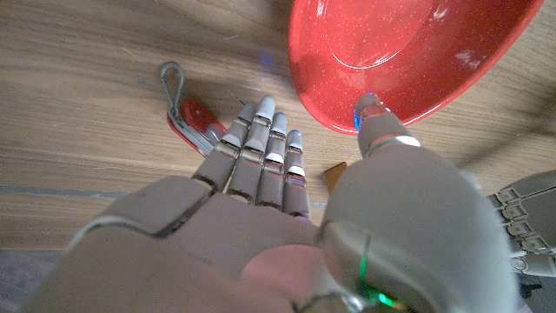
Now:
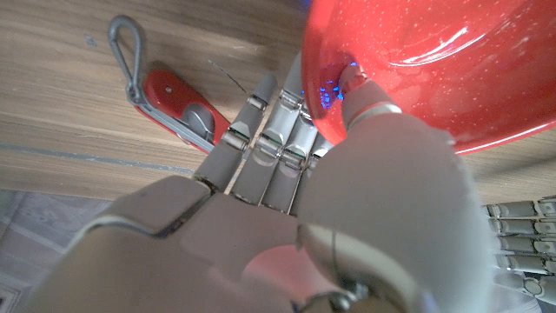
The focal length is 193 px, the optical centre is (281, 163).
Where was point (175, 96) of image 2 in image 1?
[201, 117]
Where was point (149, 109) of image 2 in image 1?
[182, 126]
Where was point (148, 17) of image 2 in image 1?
[190, 62]
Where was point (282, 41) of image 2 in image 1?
[281, 74]
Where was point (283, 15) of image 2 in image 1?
[282, 57]
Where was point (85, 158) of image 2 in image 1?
[90, 195]
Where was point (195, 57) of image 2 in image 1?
[218, 89]
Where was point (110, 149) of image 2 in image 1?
[121, 180]
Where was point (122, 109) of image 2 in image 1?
[146, 137]
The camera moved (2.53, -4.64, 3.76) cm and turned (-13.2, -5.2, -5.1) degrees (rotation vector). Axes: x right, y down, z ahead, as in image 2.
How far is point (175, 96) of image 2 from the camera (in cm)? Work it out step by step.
In image 1: (201, 117)
Lens distortion: small
Corrected for the turn = (201, 117) rotated by (13.2, 5.2, 5.1) degrees = (221, 62)
Disparity in x = 221 − 175 = 46 px
Pixels from centre = 221 − 281 = -60 px
Depth = (focal length × move right − pixels from centre × move ahead) / disparity = (193 × 2.53 − (-60) × 3.76) / 46 = (488.29 − (-225.6)) / 46 = 713.89 / 46 = 15.5 cm
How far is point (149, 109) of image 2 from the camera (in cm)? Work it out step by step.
In image 1: (182, 126)
Lens distortion: small
Corrected for the turn = (182, 126) rotated by (13.2, 5.2, 5.1) degrees = (202, 71)
Disparity in x = 202 − 149 = 53 px
Pixels from centre = 202 − 281 = -79 px
Depth = (focal length × move right − pixels from centre × move ahead) / disparity = (193 × 2.53 − (-79) × 3.76) / 53 = (488.29 − (-297.04)) / 53 = 785.33 / 53 = 14.8 cm
